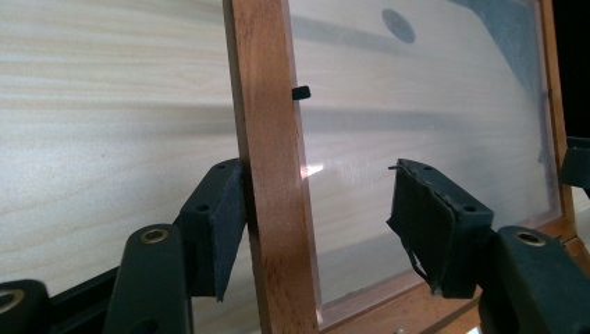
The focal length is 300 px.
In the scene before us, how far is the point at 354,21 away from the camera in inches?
11.72

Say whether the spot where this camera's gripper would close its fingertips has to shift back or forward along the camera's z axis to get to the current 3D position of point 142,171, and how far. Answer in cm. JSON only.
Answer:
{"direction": "forward", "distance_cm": 3.2}

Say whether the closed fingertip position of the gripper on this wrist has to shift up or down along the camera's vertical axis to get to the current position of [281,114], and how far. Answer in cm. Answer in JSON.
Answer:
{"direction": "up", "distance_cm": 2.3}

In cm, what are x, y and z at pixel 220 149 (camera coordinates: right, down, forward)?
(-4.2, -1.0, 17.0)

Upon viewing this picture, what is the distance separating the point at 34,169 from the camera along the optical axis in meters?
0.125

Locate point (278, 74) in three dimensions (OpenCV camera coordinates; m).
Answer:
(-0.005, -0.028, 0.091)

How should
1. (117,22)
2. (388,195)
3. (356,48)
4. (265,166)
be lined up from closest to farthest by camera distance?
(265,166) < (117,22) < (388,195) < (356,48)

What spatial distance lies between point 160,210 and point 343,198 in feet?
0.362

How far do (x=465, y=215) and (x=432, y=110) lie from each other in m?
0.260

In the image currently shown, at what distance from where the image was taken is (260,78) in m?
0.089

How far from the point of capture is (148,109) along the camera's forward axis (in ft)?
0.523

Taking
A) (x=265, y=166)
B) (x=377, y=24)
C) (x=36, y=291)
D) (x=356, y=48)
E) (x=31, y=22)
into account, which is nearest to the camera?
(x=36, y=291)

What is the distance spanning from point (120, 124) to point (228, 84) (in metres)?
0.069

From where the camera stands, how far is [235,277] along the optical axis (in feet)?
0.479

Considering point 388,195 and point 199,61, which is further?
point 388,195

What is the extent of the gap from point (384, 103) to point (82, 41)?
219 millimetres

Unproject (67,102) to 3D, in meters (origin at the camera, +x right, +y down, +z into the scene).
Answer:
(-0.108, -0.031, 0.142)

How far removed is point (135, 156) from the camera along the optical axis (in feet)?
0.481

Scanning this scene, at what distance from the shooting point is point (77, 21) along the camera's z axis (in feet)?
0.525

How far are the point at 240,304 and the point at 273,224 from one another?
78 mm

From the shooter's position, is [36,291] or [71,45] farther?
[71,45]

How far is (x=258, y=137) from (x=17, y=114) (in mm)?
119

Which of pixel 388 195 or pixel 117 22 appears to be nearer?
pixel 117 22

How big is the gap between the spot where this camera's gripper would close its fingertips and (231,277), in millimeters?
68

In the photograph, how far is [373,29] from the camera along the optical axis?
309 millimetres

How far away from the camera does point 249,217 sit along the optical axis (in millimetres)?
87

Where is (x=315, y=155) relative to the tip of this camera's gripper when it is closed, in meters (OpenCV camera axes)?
(0.004, -0.016, 0.089)
